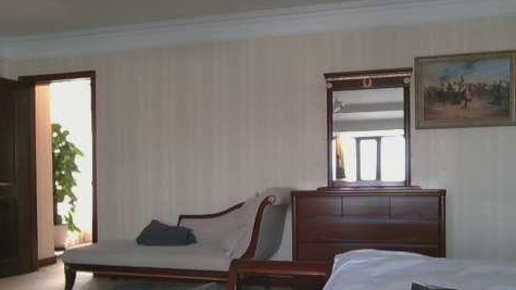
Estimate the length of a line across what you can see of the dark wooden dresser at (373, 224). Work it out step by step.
True size: about 108.3 cm
Edges: (293, 224), (444, 224)
Apparent size = 444 - 293 = 151 px
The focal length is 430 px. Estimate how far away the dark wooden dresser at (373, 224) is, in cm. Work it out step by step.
Distance = focal length * true size / apparent size = 430 * 108.3 / 151 = 308.4 cm
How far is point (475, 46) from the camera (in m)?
3.33
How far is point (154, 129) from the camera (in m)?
3.94
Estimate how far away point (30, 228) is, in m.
4.21
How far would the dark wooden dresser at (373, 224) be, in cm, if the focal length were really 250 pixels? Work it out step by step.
Distance = focal length * true size / apparent size = 250 * 108.3 / 151 = 179.3 cm
